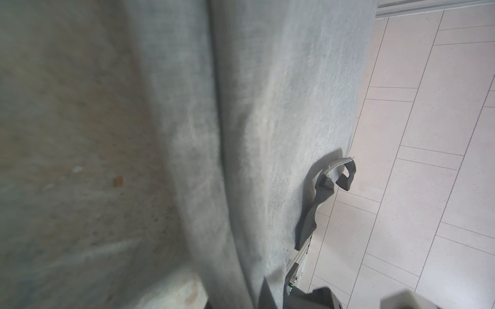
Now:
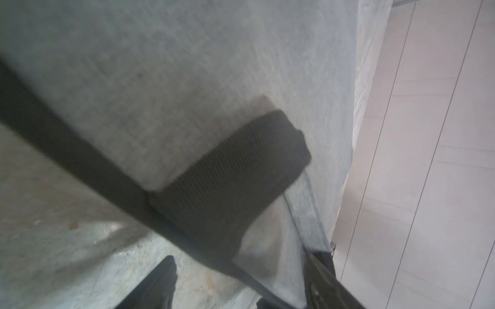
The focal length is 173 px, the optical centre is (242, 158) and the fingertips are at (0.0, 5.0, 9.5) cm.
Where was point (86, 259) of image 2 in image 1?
[126, 229]
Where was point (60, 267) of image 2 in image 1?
[99, 238]
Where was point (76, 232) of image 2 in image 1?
[120, 192]
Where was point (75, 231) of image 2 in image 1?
[119, 190]
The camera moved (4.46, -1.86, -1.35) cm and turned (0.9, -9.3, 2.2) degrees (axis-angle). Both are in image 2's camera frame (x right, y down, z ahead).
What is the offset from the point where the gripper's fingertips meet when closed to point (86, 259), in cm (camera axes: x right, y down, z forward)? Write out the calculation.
Match in image 1: (126, 229)
Lens distortion: small
With the camera's turn undone = (126, 229) rotated by (-0.9, 9.3, -2.2) degrees = (165, 229)
Disparity in x = 165 − 86 = 79 px
Pixels from centre = 165 − 242 = -77 px
Depth = (focal length × move right − pixels from centre × move ahead) / disparity = (173 × 4.46 − (-77) × (-1.35)) / 79 = (771.58 − 103.95) / 79 = 667.63 / 79 = 8.5 cm
Right of the camera ≈ -7.6 cm
Down from the camera ≈ 4.6 cm
Offset = (right, down, depth) − fingertips = (-7.6, 4.6, 8.5) − (0.0, 5.0, 9.5) = (-7.6, -0.4, -1.0) cm
Between the fingers? no
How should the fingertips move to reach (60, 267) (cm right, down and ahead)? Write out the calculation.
Match in image 1: (99, 238)
Lens distortion: small
With the camera's turn undone = (99, 238) rotated by (-0.9, 9.3, -2.2) degrees = (143, 237)
Disparity in x = 143 − 60 = 83 px
Pixels from centre = 143 − 242 = -99 px
Depth = (focal length × move right − pixels from centre × move ahead) / disparity = (173 × 4.46 − (-99) × (-1.35)) / 83 = (771.58 − 133.65) / 83 = 637.93 / 83 = 7.7 cm
Right of the camera ≈ -8.1 cm
Down from the camera ≈ 4.6 cm
Offset = (right, down, depth) − fingertips = (-8.1, 4.6, 7.7) − (0.0, 5.0, 9.5) = (-8.1, -0.4, -1.8) cm
Between the fingers? no
